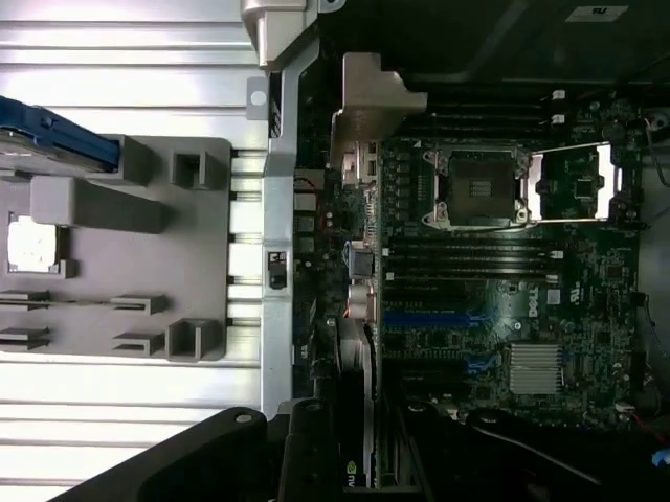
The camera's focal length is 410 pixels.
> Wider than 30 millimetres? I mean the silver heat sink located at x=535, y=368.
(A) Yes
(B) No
A
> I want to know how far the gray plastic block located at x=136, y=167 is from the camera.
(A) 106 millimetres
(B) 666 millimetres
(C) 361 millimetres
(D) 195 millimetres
C
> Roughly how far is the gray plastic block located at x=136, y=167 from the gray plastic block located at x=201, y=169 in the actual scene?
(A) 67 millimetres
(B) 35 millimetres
A
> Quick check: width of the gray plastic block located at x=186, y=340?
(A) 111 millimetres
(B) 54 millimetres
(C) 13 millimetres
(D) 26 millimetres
B
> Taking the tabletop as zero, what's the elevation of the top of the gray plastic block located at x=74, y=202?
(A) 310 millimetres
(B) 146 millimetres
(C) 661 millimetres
B
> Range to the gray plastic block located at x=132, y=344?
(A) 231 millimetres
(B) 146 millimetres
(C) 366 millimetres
C
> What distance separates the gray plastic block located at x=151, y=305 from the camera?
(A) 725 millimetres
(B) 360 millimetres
B
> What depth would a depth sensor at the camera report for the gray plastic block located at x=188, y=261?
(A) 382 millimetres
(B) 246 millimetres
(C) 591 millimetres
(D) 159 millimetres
A
